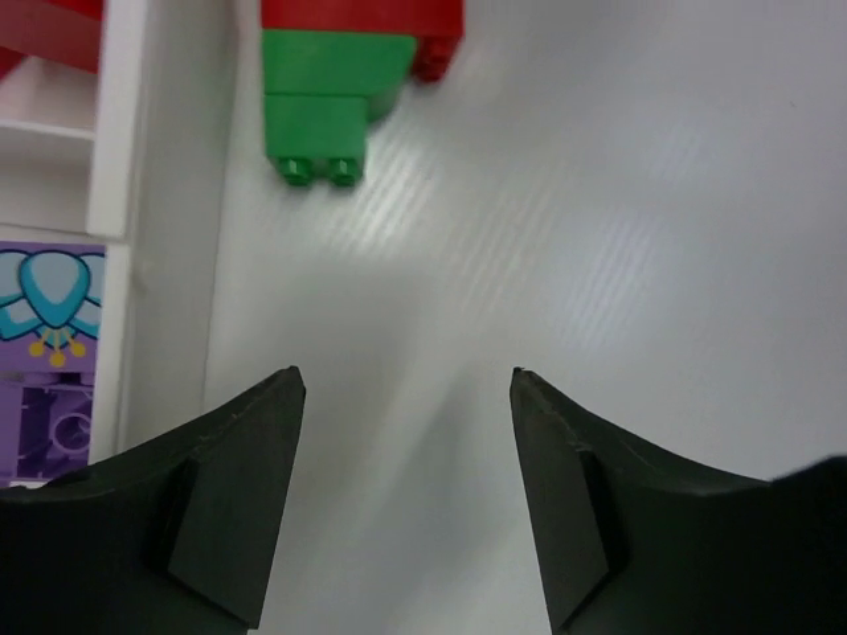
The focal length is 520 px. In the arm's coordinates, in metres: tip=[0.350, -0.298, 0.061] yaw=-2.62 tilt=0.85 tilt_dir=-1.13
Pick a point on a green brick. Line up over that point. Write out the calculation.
Green brick: at (312, 132)
Going straight down, the gripper lands at: (397, 362)
Offset right in the picture ≈ -0.027 m
Offset up in the picture ≈ 0.077 m
Picture right, in the arm's axes = (cos(yaw), sin(yaw)) = (cos(-2.62), sin(-2.62)) = (-0.867, -0.498)
Picture up, in the arm's axes = (-sin(yaw), cos(yaw)) = (0.498, -0.867)
Move = offset right · picture right + offset up · picture up = -0.027 · (-0.867, -0.498) + 0.077 · (0.498, -0.867) = (0.062, -0.053) m
Goal = tip + move = (0.350, -0.298) + (0.062, -0.053) = (0.412, -0.351) m
Distance to move = √(0.062² + (-0.053)²) = 0.082 m
Lined up already (within 0.02 m)? 0.082 ≥ 0.02, so no
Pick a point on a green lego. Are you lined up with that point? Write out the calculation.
Green lego: at (331, 82)
Going straight down, the gripper lands at: (397, 362)
Offset right in the picture ≈ -0.021 m
Offset up in the picture ≈ 0.092 m
Picture right, in the arm's axes = (cos(yaw), sin(yaw)) = (cos(-2.62), sin(-2.62)) = (-0.867, -0.498)
Picture up, in the arm's axes = (-sin(yaw), cos(yaw)) = (0.498, -0.867)
Move = offset right · picture right + offset up · picture up = -0.021 · (-0.867, -0.498) + 0.092 · (0.498, -0.867) = (0.064, -0.069) m
Goal = tip + move = (0.350, -0.298) + (0.064, -0.069) = (0.414, -0.367) m
Distance to move = √(0.064² + (-0.069)²) = 0.094 m
Lined up (within 0.02 m)? 0.094 ≥ 0.02, so no
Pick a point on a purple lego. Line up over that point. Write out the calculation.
Purple lego: at (50, 283)
Going straight down, the gripper lands at: (397, 362)
Offset right in the picture ≈ -0.100 m
Offset up in the picture ≈ 0.030 m
Picture right, in the arm's axes = (cos(yaw), sin(yaw)) = (cos(-2.62), sin(-2.62)) = (-0.867, -0.498)
Picture up, in the arm's axes = (-sin(yaw), cos(yaw)) = (0.498, -0.867)
Move = offset right · picture right + offset up · picture up = -0.100 · (-0.867, -0.498) + 0.030 · (0.498, -0.867) = (0.102, 0.024) m
Goal = tip + move = (0.350, -0.298) + (0.102, 0.024) = (0.452, -0.274) m
Distance to move = √(0.102² + 0.024²) = 0.105 m
Lined up already (within 0.02 m)? 0.105 ≥ 0.02, so no
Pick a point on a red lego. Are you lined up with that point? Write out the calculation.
Red lego: at (430, 20)
Going straight down, the gripper lands at: (397, 362)
Offset right in the picture ≈ 0.010 m
Offset up in the picture ≈ 0.113 m
Picture right, in the arm's axes = (cos(yaw), sin(yaw)) = (cos(-2.62), sin(-2.62)) = (-0.867, -0.498)
Picture up, in the arm's axes = (-sin(yaw), cos(yaw)) = (0.498, -0.867)
Move = offset right · picture right + offset up · picture up = 0.010 · (-0.867, -0.498) + 0.113 · (0.498, -0.867) = (0.048, -0.103) m
Goal = tip + move = (0.350, -0.298) + (0.048, -0.103) = (0.398, -0.401) m
Distance to move = √(0.048² + (-0.103)²) = 0.114 m
Lined up (within 0.02 m)? 0.114 ≥ 0.02, so no
